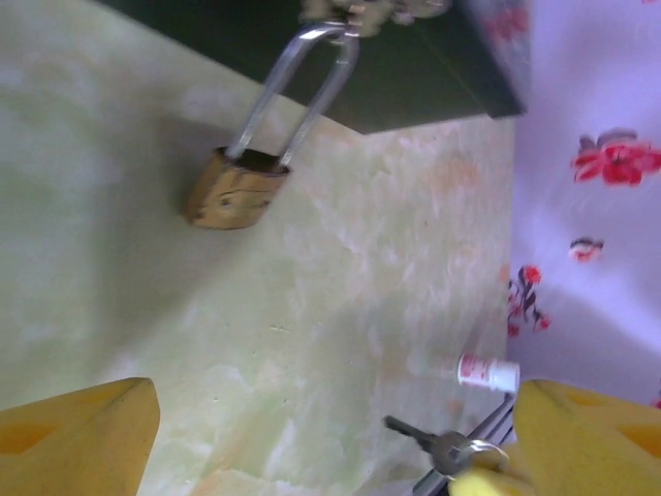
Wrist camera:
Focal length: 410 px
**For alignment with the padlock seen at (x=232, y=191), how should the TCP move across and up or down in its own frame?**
1.3in left; 1.0in up

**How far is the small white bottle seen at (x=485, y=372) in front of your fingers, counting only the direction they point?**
around 8.1in

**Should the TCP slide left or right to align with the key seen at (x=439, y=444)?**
right

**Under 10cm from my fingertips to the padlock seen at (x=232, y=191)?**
yes

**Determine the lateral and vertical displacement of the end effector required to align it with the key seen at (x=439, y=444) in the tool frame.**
1.5in right; 2.5in down

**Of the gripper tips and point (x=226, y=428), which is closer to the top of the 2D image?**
the gripper tips

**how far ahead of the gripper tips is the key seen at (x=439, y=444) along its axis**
around 1.0in

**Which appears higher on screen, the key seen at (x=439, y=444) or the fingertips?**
the fingertips

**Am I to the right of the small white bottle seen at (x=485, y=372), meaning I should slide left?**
no

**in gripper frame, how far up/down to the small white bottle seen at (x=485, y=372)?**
8.4in down

